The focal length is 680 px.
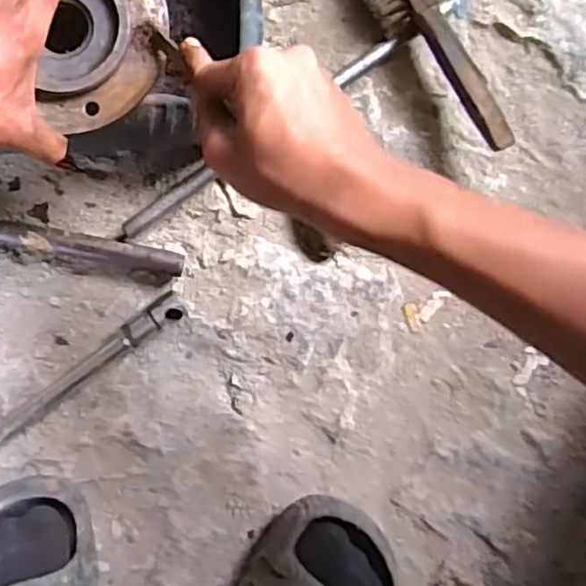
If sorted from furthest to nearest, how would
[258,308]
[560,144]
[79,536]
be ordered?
[560,144] > [258,308] > [79,536]

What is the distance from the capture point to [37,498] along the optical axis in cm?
48.4

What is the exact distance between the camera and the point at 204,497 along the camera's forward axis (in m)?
0.563

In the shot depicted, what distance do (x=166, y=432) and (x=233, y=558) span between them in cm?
11.1

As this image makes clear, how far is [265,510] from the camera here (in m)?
0.580

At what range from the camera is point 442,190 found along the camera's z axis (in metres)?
0.331

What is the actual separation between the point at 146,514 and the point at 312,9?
0.435 m

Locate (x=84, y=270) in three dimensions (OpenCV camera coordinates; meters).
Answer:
(-0.170, -0.019, 0.529)

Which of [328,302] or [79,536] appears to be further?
[328,302]

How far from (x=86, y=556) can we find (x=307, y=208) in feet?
1.044

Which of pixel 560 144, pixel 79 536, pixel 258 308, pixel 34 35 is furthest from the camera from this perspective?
pixel 560 144

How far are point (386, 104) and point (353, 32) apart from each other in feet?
0.222

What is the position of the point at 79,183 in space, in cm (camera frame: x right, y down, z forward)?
(-17.5, -8.9, 52.3)

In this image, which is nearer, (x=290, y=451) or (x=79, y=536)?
(x=79, y=536)

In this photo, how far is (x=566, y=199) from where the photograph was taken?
62.7 centimetres

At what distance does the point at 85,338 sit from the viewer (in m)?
0.527

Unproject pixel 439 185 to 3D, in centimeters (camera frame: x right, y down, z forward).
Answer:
(6.6, -5.3, 33.3)

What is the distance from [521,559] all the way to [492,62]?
1.326ft

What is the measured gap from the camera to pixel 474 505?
614 millimetres

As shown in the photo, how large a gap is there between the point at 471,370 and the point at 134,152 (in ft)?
1.078

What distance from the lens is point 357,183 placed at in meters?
0.331

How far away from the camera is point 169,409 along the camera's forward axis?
1.814 ft

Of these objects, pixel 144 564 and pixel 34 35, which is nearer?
pixel 34 35
